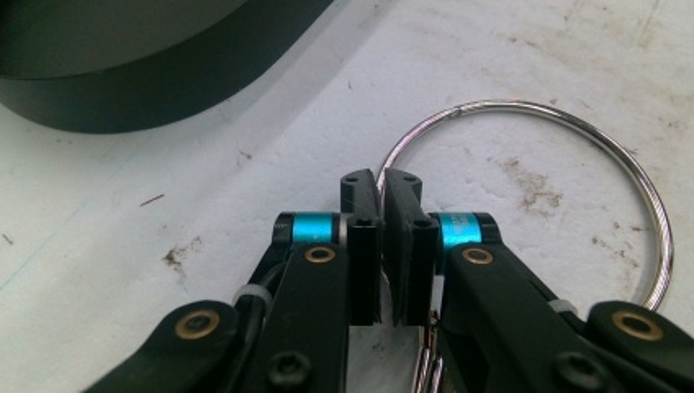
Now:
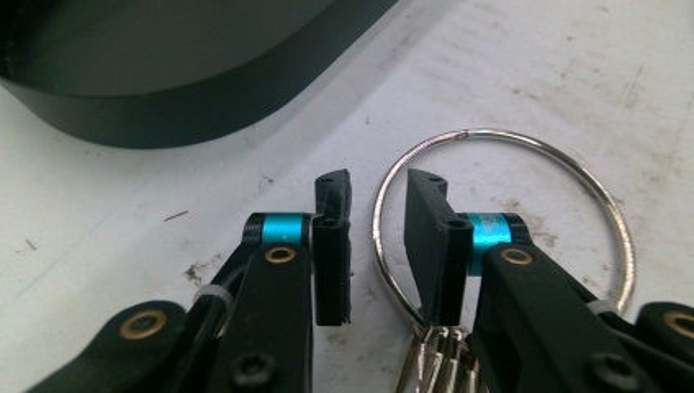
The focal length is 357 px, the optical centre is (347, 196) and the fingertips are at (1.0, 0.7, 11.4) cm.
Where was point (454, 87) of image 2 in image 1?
[443, 41]
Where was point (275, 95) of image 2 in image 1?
[248, 65]
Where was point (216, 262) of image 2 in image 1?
[196, 246]
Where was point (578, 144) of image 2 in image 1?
[584, 93]
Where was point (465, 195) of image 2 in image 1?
[458, 157]
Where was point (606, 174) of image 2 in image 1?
[616, 123]
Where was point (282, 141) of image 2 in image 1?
[259, 114]
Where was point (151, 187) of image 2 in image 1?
[125, 172]
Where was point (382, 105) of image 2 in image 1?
[365, 66]
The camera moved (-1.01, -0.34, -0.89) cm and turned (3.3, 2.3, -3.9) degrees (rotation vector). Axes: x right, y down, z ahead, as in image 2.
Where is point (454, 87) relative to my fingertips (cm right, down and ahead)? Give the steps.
In image 1: (443, 41)
Lens distortion: small
Without the rotation = (443, 41) rotated by (-3.3, -2.3, 3.9) degrees = (435, 72)
Shift in x = 435 − 454 = -19 px
Pixels from centre = 435 − 347 = 88 px
Depth = (focal length × move right − pixels from centre × move ahead) ÷ shift = (357 × (-1.01) − 88 × (-0.89)) ÷ (-19) = (-360.57 − (-78.32)) ÷ (-19) = -282.25 ÷ (-19) = 14.9 cm
Right of the camera = (x − centre x) × depth ÷ focal length = (454 − 347) × 14.9 ÷ 357 = 4.5 cm
Down from the camera = (y − centre y) × depth ÷ focal length = (87 − 196) × 14.9 ÷ 357 = -4.5 cm
From the fingertips = (right, down, depth) − fingertips = (4.5, -4.5, 14.9) − (1.0, 0.7, 11.4) = (3.5, -5.2, 3.5) cm
Would closing now pinch that exact spot? no
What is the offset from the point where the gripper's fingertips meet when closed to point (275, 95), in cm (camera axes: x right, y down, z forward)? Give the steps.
In image 1: (248, 65)
Lens distortion: small
Without the rotation = (248, 65) rotated by (-3.3, -2.3, 3.9) degrees = (243, 80)
Shift in x = 243 − 275 = -32 px
Pixels from centre = 243 − 347 = -104 px
Depth = (focal length × move right − pixels from centre × move ahead) ÷ shift = (357 × (-1.01) − (-104) × (-0.89)) ÷ (-32) = (-360.57 − 92.56) ÷ (-32) = -453.13 ÷ (-32) = 14.2 cm
Right of the camera = (x − centre x) × depth ÷ focal length = (275 − 347) × 14.2 ÷ 357 = -2.9 cm
Down from the camera = (y − centre y) × depth ÷ focal length = (95 − 196) × 14.2 ÷ 357 = -4.0 cm
From the fingertips = (right, down, depth) − fingertips = (-2.9, -4.0, 14.2) − (1.0, 0.7, 11.4) = (-3.9, -4.7, 2.8) cm
Would closing now pinch that exact spot? no
